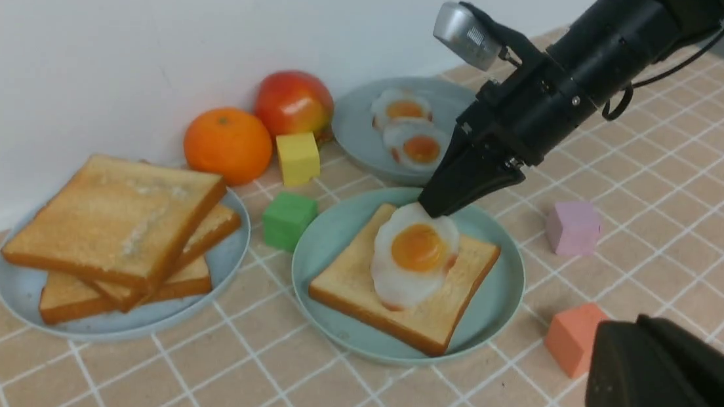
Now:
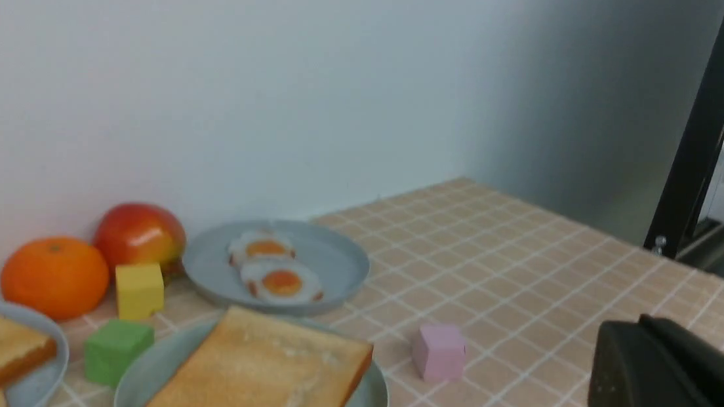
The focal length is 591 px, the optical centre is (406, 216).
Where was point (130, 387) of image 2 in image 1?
[301, 254]
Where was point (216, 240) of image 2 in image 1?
[359, 101]
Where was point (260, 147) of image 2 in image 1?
[398, 4]
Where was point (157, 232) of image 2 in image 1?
[308, 101]
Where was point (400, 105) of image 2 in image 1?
out of view
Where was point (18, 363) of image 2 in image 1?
[212, 233]
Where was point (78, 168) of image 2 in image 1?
[235, 44]
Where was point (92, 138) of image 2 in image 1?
[245, 14]
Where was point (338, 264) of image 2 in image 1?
hidden
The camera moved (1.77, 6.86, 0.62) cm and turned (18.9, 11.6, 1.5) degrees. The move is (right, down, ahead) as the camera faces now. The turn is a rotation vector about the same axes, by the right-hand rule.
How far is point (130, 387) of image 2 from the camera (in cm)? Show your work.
Match in image 1: (301, 254)
Lens distortion: small
With the camera's turn undone = (301, 254) rotated by (-18.9, -11.6, -1.5) degrees = (159, 477)
Shift in y = 477 - 387 = 90 px
Pixels from centre = 477 - 216 = 261 px
Depth = (focal length * move down - pixels from centre * move ahead) / shift = (591 * 6.86 - 261 * 0.62) / 90 = (4054.26 - 161.82) / 90 = 3892.44 / 90 = 43.2 cm
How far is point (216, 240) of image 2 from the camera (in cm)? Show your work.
Match in image 1: (359, 101)
Lens distortion: small
With the camera's turn undone = (359, 101) rotated by (-18.9, -11.6, -1.5) degrees = (234, 301)
Shift in y = 301 - 240 = 61 px
Pixels from centre = 301 - 216 = 85 px
Depth = (focal length * move down - pixels from centre * move ahead) / shift = (591 * 6.86 - 85 * 0.62) / 61 = (4054.26 - 52.7) / 61 = 4001.56 / 61 = 65.6 cm
